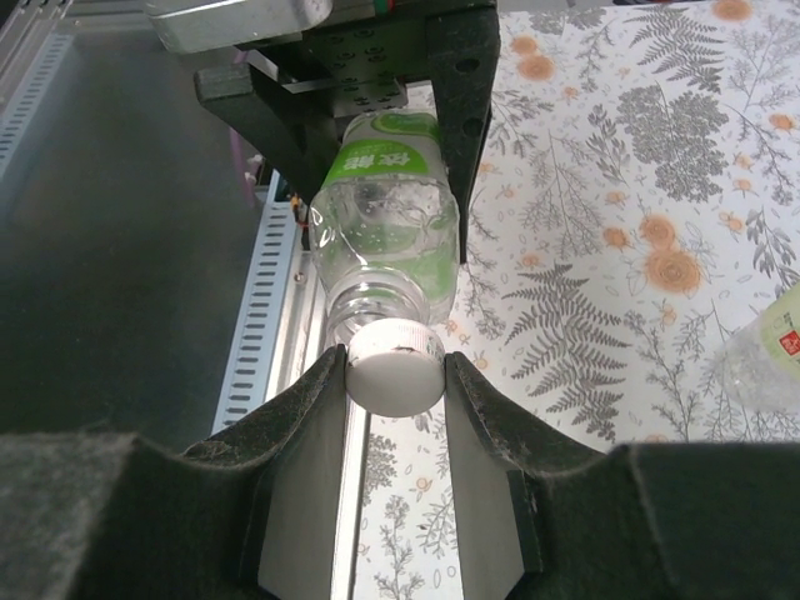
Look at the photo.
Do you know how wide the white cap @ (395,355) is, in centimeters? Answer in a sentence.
For the white cap @ (395,355), the width is 2.6 cm.
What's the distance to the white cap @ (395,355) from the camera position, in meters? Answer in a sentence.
The white cap @ (395,355) appears at a camera distance of 0.131 m.
